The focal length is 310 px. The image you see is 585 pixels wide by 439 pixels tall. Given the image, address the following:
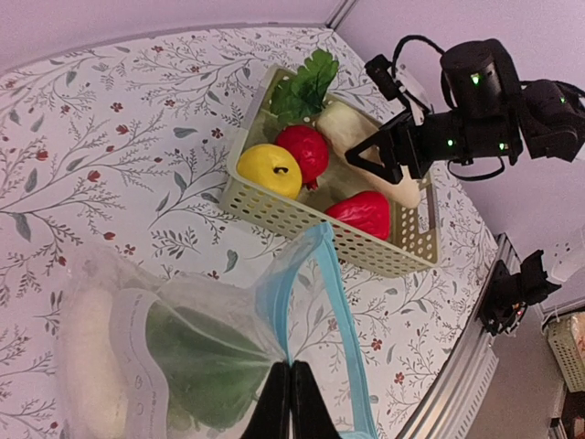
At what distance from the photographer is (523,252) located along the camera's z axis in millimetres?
676

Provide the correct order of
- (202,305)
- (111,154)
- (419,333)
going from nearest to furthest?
(202,305)
(111,154)
(419,333)

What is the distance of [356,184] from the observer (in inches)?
18.36

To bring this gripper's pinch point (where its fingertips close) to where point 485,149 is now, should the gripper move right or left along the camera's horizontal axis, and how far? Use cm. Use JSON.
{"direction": "right", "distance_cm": 20.6}

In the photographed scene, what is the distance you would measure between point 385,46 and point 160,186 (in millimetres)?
682

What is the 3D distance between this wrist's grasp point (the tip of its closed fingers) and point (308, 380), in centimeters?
1.7

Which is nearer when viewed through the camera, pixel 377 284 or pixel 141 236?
pixel 141 236

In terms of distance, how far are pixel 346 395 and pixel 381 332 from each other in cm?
10.2

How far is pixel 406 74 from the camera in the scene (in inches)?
12.85

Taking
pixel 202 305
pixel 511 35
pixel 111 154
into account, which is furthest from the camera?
pixel 511 35

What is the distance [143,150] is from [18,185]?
0.516ft

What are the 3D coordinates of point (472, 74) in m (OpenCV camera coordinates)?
(0.162, -0.125, 0.224)

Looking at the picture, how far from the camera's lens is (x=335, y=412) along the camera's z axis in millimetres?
305

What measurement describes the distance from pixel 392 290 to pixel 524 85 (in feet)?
1.054

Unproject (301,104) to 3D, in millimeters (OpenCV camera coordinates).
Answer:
(15, -142, 383)

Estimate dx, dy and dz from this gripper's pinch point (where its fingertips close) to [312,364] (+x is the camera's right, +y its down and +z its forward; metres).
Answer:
(0.025, 0.115, 0.229)

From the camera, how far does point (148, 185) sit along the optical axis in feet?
1.076

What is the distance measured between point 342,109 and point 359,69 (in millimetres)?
361

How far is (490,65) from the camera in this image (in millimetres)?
216

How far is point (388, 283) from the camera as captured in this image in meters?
0.426

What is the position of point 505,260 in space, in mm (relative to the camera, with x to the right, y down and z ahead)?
(530, 110, 638)

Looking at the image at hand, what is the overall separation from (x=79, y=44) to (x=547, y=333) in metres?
1.239

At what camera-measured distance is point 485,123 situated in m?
0.263

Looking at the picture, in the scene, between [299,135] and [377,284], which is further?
[377,284]

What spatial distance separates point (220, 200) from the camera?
343mm

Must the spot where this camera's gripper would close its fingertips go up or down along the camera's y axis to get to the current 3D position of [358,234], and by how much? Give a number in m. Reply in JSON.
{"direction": "up", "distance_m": 0.031}

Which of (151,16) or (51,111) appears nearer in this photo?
(51,111)
